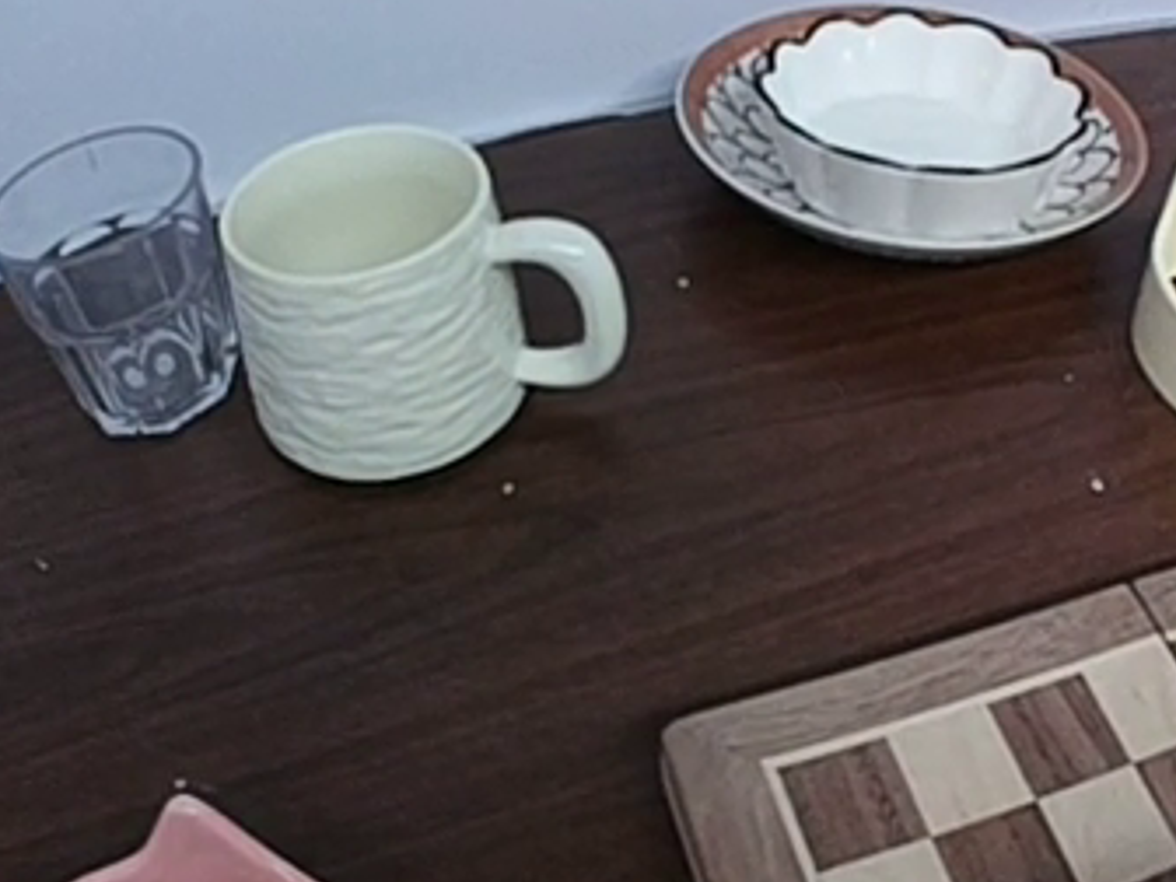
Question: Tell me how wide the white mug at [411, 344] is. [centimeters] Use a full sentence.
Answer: From the image, the width of the white mug at [411, 344] is estimated at 12.1 centimeters.

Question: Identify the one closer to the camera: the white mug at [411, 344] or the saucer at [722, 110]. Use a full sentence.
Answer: Of the white mug at [411, 344] and the saucer at [722, 110], nearest the camera position is the white mug.

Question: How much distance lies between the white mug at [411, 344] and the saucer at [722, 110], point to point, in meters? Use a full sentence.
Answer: The distance separating the white mug at [411, 344] and the saucer at [722, 110] is roughly 0.213 meters.

